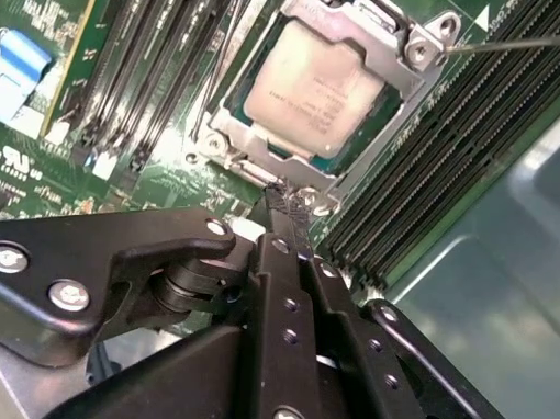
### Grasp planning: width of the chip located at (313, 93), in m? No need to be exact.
~0.04 m

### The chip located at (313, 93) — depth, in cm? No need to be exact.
~16 cm

